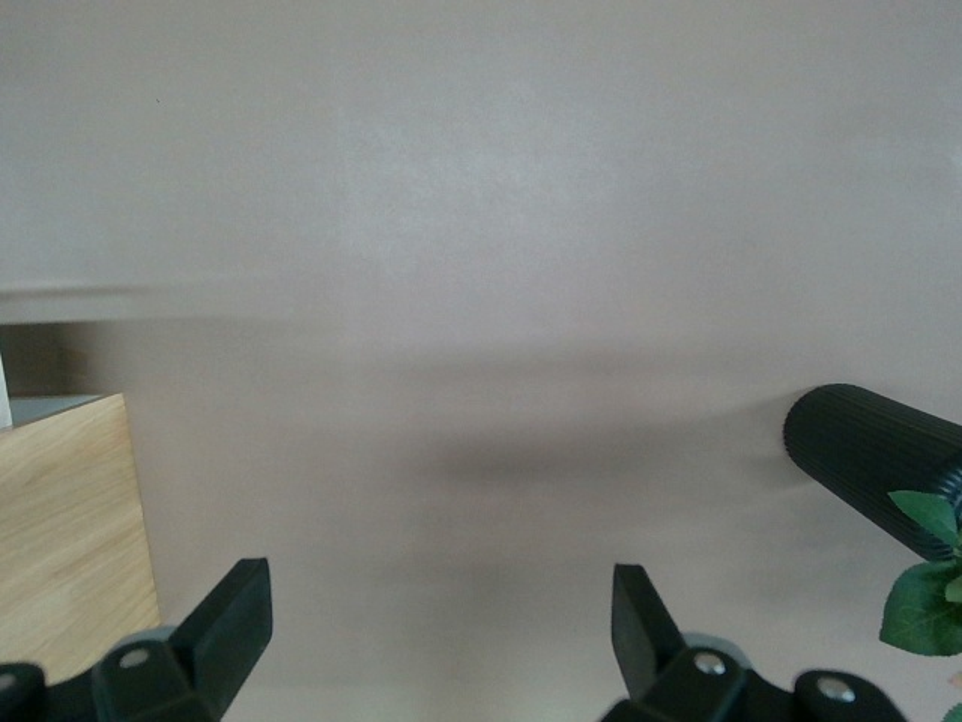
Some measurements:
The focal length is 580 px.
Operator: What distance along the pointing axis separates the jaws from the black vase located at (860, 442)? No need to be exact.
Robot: 10 in
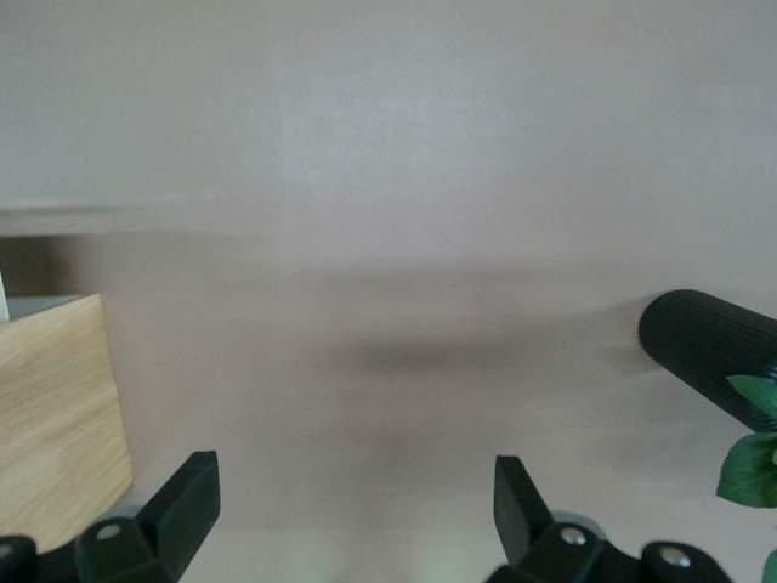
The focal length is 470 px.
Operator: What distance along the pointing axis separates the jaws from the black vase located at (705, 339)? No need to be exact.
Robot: 10 in
